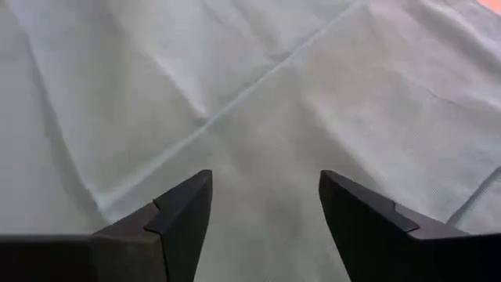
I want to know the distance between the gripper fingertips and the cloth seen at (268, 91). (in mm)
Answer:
Around 61 mm.
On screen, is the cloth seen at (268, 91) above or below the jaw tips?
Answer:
Above.
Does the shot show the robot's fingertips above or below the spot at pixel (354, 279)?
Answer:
Above.
